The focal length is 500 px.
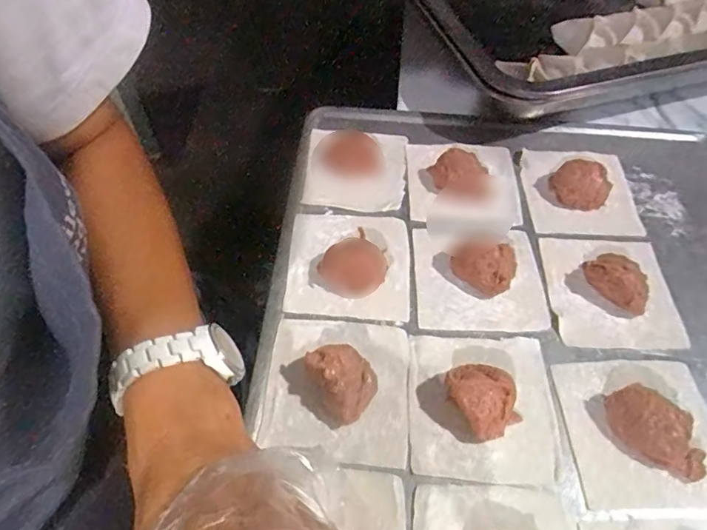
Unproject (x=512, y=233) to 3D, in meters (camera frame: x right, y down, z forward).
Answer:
(0.110, -0.022, 0.346)

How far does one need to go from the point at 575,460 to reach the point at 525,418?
1.23 inches

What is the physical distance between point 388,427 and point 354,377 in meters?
0.03

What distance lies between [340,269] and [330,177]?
0.09m

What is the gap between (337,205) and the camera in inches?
14.07

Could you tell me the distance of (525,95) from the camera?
0.36 m

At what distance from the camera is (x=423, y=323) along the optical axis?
30.6 centimetres

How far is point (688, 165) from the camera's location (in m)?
0.39

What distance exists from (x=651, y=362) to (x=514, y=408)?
0.296 ft

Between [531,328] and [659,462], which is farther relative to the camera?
[531,328]

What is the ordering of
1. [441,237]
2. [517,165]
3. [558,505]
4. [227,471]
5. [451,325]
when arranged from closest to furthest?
[227,471] → [558,505] → [451,325] → [441,237] → [517,165]

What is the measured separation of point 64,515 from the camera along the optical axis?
0.791ft

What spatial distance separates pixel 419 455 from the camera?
0.26m

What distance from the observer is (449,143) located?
390 millimetres

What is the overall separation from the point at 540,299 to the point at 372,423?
13.4 cm

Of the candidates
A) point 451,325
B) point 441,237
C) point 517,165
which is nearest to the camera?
point 451,325

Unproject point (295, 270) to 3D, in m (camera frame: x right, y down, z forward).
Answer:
(-0.038, 0.004, 0.323)

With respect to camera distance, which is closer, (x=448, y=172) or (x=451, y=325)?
(x=451, y=325)

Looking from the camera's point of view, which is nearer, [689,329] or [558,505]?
[558,505]

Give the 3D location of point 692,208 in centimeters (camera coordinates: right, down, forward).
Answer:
(24.2, -4.0, 36.0)

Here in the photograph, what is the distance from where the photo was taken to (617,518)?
0.24m

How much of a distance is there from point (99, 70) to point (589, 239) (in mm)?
314

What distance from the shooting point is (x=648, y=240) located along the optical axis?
0.35 meters
